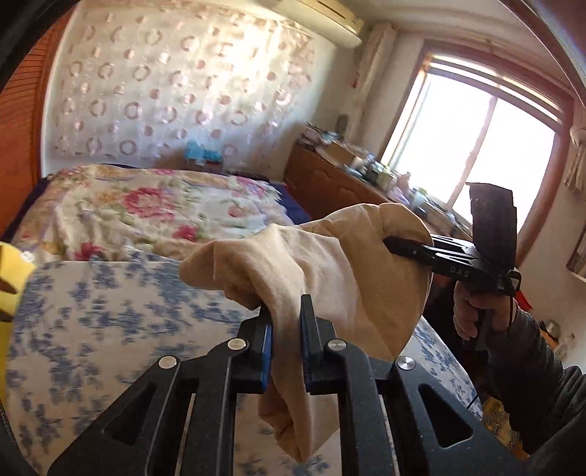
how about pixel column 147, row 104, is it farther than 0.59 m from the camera yes
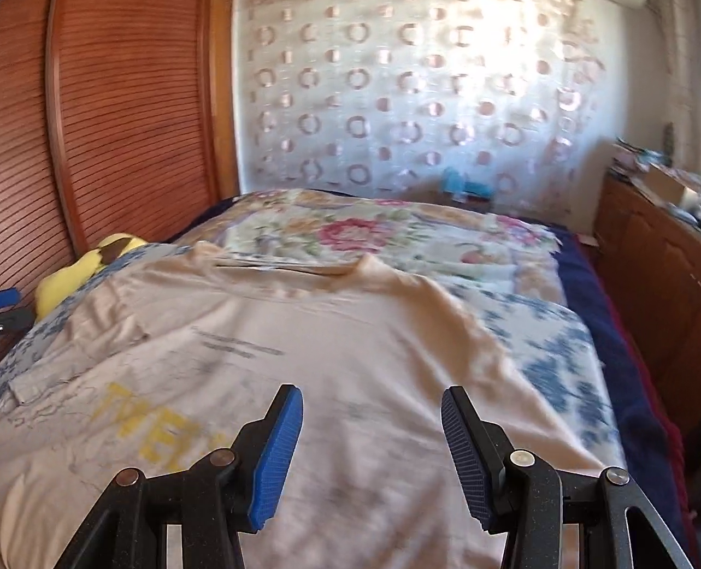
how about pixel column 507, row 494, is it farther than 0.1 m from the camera no
